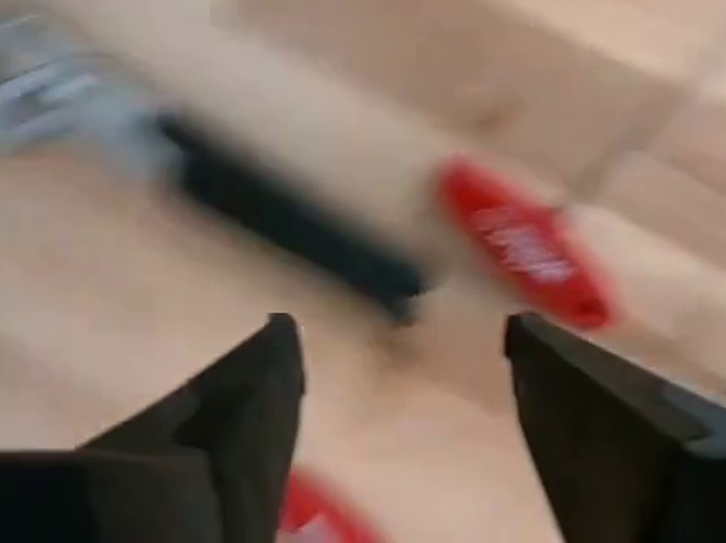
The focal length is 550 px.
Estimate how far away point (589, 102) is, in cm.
18.1
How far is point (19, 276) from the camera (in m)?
0.23
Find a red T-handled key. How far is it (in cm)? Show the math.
Location: (511, 227)
Endpoints: (453, 160), (603, 325)
Apparent size = √((603 − 453)² + (325 − 160)²) = 223 px
Physical size ≈ 8.2 cm
Depth = focal length × physical size ÷ apparent size = 550 × 8.2 ÷ 223 = 20.2 cm
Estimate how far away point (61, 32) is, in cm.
19.6
